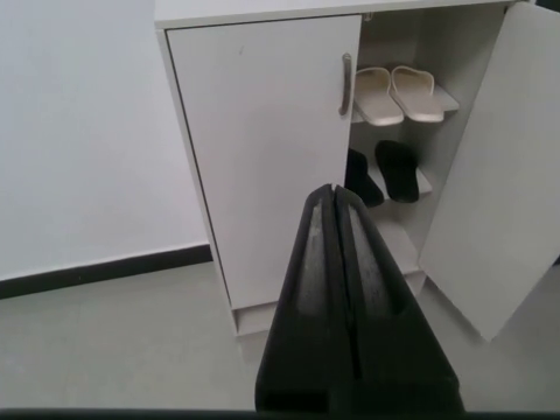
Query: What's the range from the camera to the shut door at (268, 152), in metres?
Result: The camera is 0.612 m from the shut door at (268, 152).
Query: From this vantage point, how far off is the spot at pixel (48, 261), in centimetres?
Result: It's 107.6 cm away.
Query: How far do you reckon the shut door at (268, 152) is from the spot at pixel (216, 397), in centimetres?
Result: The distance is about 64.9 cm.
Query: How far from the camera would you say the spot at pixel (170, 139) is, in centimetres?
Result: About 89.6 cm.
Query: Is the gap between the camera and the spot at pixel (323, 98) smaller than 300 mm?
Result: no
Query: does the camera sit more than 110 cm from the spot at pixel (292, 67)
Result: no
